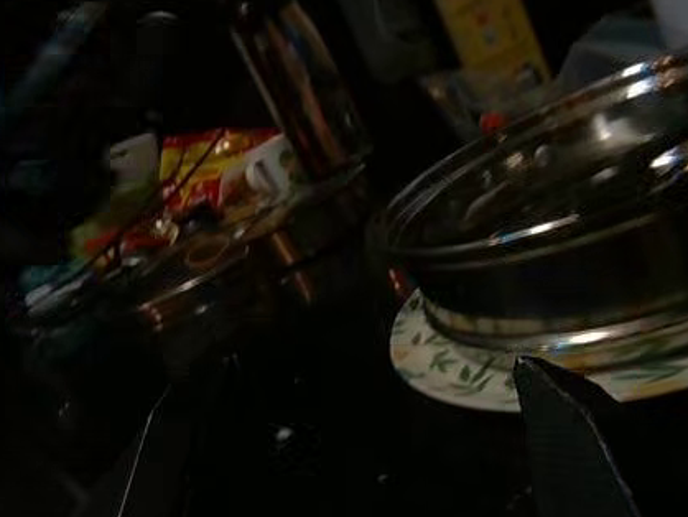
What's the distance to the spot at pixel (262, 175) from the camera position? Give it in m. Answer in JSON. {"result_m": 0.84}
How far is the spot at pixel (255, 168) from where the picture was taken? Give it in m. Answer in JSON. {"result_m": 0.84}
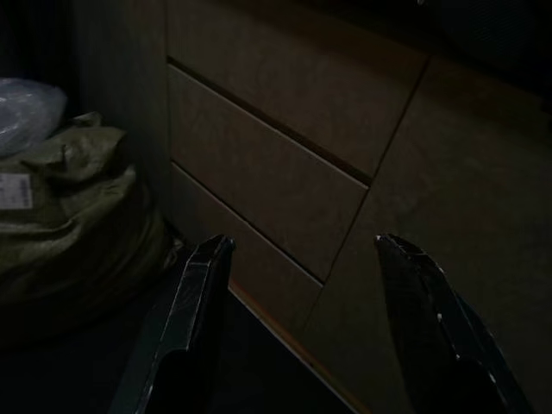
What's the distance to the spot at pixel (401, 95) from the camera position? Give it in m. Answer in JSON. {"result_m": 0.41}
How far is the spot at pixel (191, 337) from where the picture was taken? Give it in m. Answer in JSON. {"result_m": 0.07}
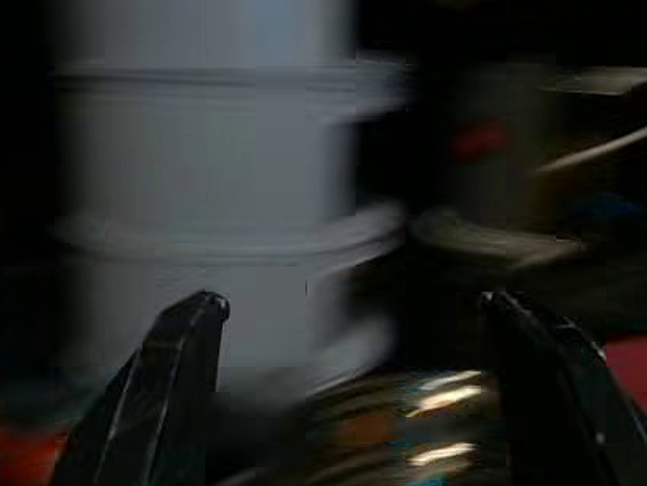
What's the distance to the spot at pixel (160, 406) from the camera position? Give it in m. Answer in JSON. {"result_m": 0.08}
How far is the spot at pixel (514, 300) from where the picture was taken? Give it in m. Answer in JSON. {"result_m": 0.10}
